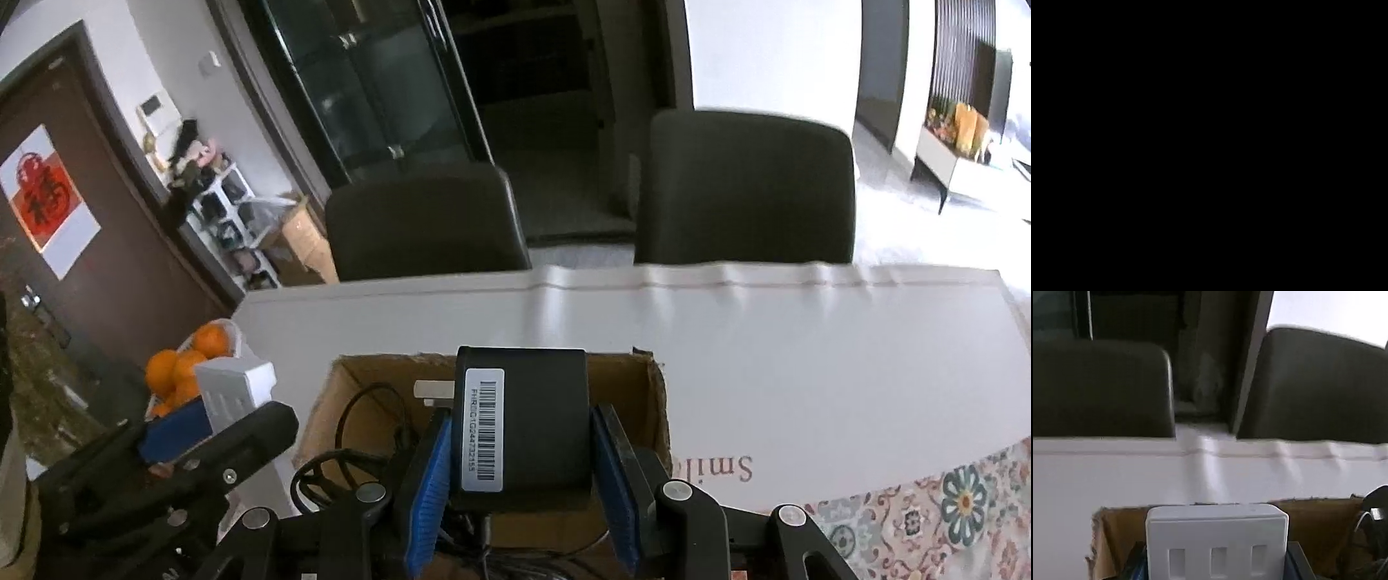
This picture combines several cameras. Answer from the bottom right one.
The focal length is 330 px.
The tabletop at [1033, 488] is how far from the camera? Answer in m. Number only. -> 0.418
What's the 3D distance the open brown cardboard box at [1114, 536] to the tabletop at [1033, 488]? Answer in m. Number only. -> 0.250
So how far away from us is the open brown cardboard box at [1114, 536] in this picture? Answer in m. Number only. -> 0.244
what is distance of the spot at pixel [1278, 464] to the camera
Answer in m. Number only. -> 0.503
